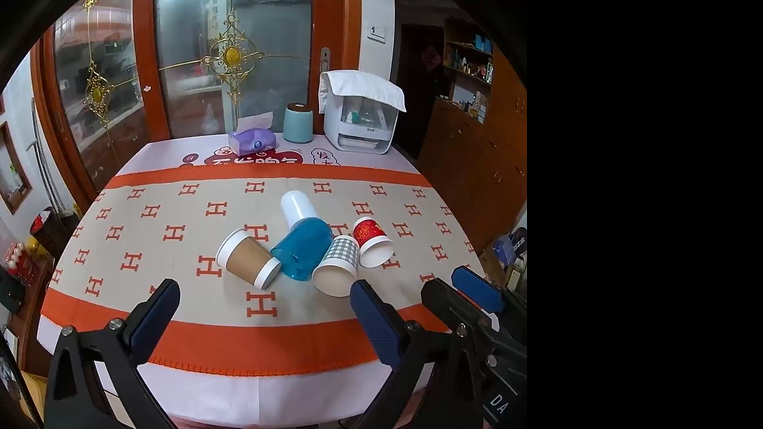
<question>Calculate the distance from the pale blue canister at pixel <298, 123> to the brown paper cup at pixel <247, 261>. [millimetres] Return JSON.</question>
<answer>{"result_mm": 558}</answer>
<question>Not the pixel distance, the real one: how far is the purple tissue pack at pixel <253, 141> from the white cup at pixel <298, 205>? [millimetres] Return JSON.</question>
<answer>{"result_mm": 339}</answer>
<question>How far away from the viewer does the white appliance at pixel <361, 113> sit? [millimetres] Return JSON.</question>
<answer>{"result_mm": 573}</answer>
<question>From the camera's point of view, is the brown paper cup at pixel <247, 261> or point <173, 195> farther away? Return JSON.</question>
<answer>{"result": "point <173, 195>"}</answer>
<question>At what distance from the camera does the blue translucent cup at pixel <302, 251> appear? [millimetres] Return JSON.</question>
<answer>{"result_mm": 302}</answer>
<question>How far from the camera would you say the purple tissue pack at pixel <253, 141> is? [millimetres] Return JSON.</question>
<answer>{"result_mm": 611}</answer>
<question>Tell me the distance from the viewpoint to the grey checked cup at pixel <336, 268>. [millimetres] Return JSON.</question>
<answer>{"result_mm": 273}</answer>
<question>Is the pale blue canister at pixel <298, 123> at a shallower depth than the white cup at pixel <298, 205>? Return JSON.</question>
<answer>{"result": false}</answer>
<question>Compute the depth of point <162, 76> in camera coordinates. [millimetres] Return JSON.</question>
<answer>{"result_mm": 587}</answer>
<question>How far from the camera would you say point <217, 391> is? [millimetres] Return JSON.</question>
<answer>{"result_mm": 203}</answer>
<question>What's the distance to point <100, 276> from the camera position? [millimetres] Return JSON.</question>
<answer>{"result_mm": 317}</answer>
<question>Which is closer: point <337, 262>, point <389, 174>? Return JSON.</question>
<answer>{"result": "point <337, 262>"}</answer>
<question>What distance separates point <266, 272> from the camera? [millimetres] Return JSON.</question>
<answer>{"result_mm": 285}</answer>
